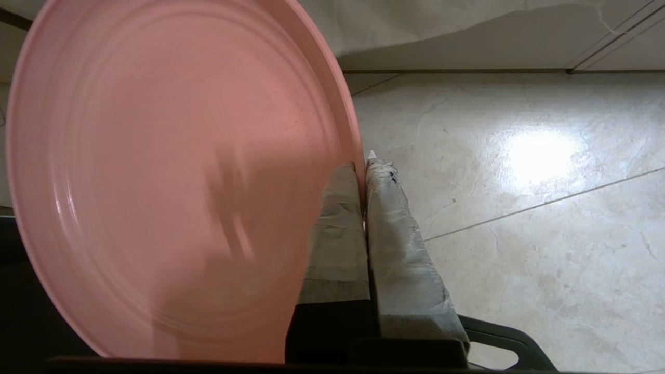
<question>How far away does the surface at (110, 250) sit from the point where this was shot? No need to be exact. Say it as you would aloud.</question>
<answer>nineteen centimetres</answer>
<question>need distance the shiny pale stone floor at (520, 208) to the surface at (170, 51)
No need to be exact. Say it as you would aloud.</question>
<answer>sixty-two centimetres</answer>
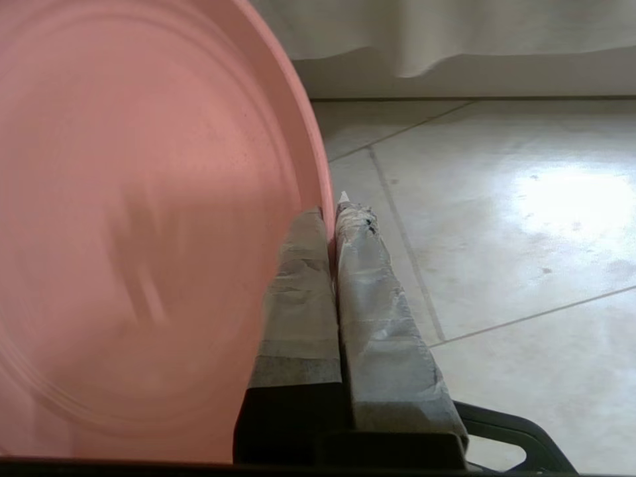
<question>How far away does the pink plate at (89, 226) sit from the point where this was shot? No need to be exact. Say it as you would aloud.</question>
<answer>eighteen centimetres</answer>
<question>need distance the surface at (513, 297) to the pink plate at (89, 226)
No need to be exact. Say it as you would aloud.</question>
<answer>sixty-one centimetres</answer>
